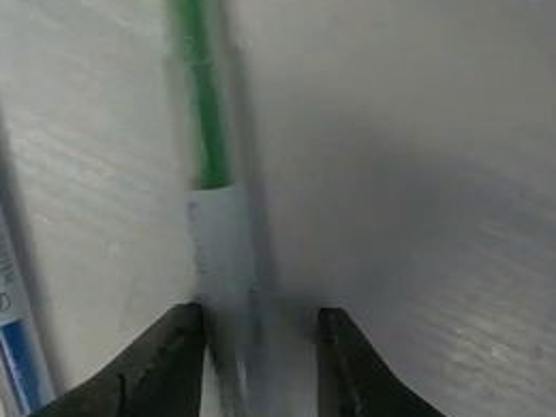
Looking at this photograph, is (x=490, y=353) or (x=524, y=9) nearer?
(x=524, y=9)

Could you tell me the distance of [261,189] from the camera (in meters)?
0.139

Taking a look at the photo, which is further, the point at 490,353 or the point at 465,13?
the point at 490,353

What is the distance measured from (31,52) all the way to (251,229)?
0.149 feet

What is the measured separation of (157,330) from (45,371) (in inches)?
1.53

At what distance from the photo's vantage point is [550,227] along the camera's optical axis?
0.455 feet

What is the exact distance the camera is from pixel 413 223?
0.140 m

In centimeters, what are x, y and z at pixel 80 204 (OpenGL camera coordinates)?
(-3.3, 0.1, -14.2)

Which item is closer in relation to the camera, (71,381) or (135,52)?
(135,52)

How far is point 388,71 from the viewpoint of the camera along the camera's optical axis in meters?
0.130

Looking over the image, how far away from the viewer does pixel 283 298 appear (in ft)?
0.484

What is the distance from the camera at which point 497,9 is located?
0.125 meters

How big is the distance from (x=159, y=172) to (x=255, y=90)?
2.1 cm

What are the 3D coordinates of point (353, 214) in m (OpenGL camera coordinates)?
(0.013, -0.001, -0.140)

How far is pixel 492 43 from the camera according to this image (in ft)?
0.417

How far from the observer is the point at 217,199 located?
13.9 cm

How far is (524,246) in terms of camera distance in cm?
14.0

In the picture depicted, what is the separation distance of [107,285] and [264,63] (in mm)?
49

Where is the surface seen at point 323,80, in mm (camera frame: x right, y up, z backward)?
(7, 20, -131)

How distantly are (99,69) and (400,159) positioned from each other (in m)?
0.050

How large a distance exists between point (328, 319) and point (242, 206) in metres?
0.024
